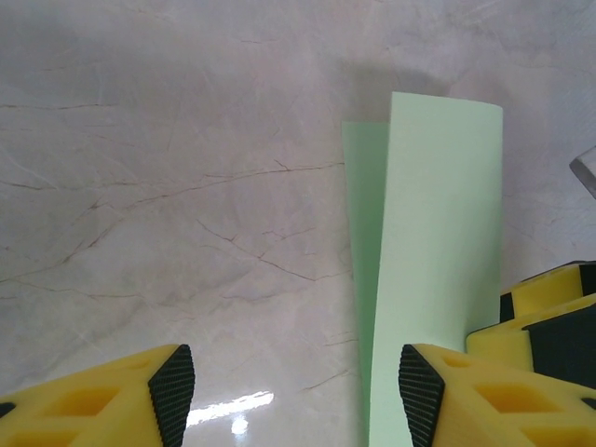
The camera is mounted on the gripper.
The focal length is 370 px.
the point at (x=247, y=133)-the point at (x=567, y=165) closer to camera - The point at (x=247, y=133)
the point at (x=24, y=189) distance to camera - 4 in
viewer distance to the point at (x=304, y=71) - 6 in
camera range gap the point at (x=517, y=15) over the point at (x=406, y=114) - 4 in
distance camera to the point at (x=129, y=131) - 5 in
Euclidean distance the point at (x=304, y=71) to the point at (x=129, y=131) - 3 in
